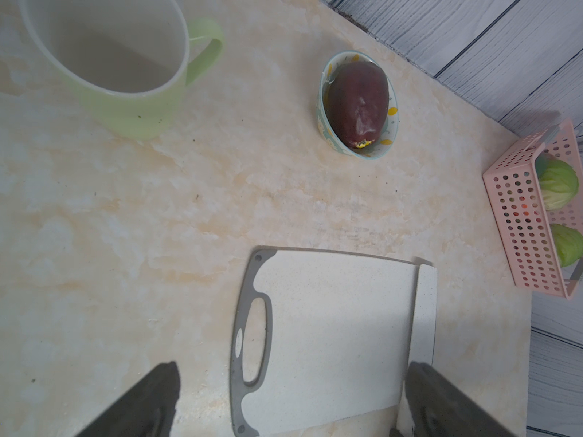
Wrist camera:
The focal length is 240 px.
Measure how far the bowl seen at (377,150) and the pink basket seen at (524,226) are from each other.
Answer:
~0.40 meters
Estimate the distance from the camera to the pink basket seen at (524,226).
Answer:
~0.50 meters
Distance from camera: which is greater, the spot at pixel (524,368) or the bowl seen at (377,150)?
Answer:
the spot at pixel (524,368)
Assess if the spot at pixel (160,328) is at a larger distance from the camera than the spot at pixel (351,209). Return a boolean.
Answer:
false
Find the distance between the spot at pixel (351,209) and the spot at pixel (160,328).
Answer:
~0.27 meters
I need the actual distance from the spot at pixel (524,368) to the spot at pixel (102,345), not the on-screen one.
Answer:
~0.82 meters
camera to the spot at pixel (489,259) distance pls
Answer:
~0.52 meters
